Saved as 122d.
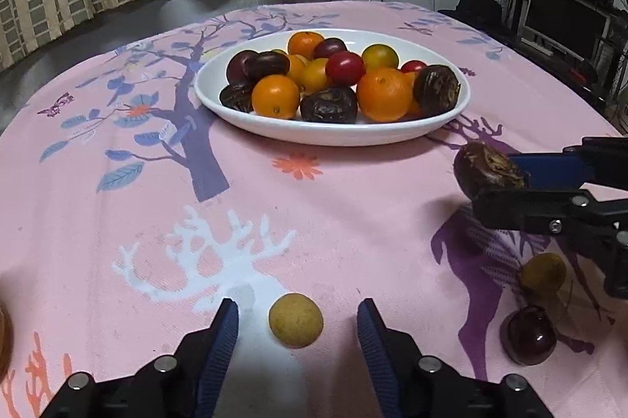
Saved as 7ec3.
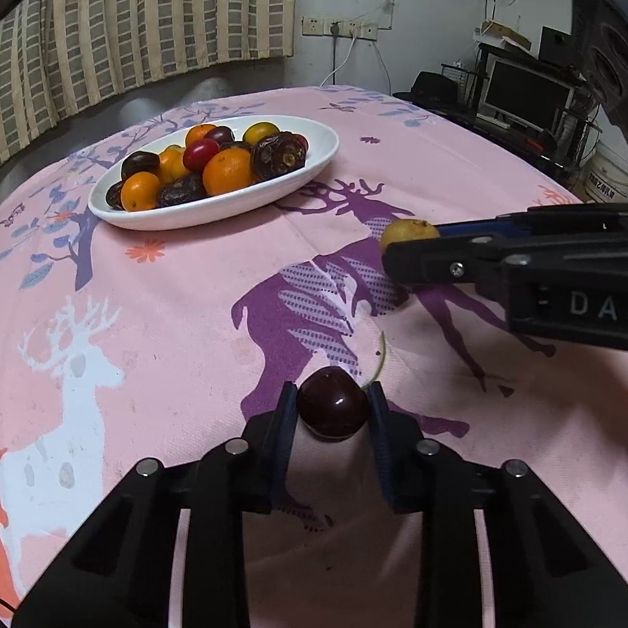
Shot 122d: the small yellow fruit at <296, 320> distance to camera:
12.0 cm.
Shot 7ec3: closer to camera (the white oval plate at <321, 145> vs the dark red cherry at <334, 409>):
The dark red cherry.
